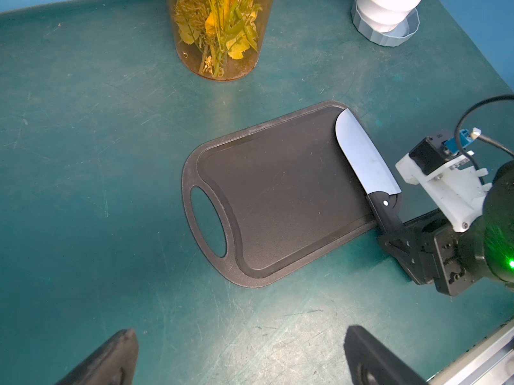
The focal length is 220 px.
jaw tip to the black cutting board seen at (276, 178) distance (millimetres) ... 236
